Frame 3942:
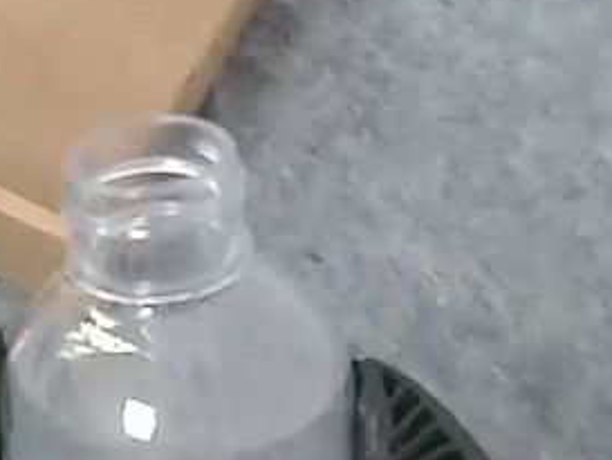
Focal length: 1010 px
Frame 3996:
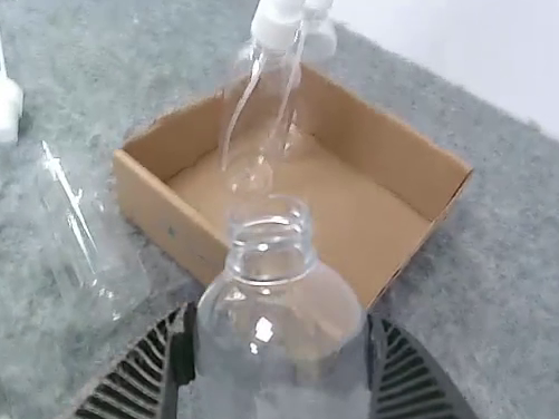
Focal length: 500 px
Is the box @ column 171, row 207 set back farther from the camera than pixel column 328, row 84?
no
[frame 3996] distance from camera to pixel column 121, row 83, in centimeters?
38.0 centimeters
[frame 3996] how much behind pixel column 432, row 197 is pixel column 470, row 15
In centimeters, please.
8.5 centimeters
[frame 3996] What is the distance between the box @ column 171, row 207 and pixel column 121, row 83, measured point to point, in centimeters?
16.7 centimeters
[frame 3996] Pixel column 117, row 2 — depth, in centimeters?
44.0 centimeters
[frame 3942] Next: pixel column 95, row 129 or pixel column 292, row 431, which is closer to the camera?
pixel column 292, row 431
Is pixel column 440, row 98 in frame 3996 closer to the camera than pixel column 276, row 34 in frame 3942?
no
